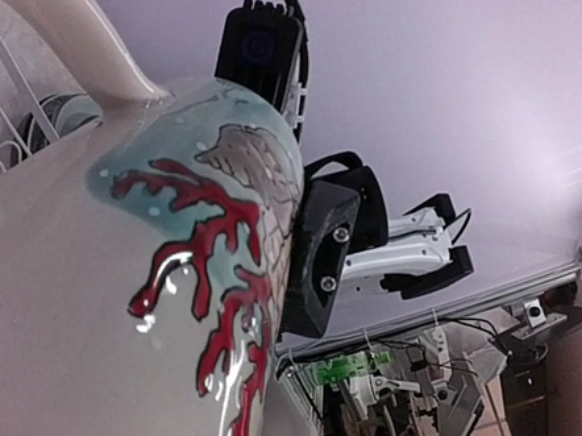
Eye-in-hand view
<question>Determine whether point <481, 398> or point <445, 34> is closer to the camera. Return JSON.</question>
<answer>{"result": "point <445, 34>"}</answer>
<question>Which is closer to where the photo was taken from, point <562, 412> or point <250, 123>? Return JSON.</question>
<answer>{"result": "point <250, 123>"}</answer>
<question>Which is nearer to us in this shot, point <296, 106> or point <308, 229>? Return JSON.</question>
<answer>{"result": "point <308, 229>"}</answer>
<question>depth from camera for point <439, 87>
Report lengths in metres. Return JSON.</question>
<answer>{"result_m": 0.758}</answer>
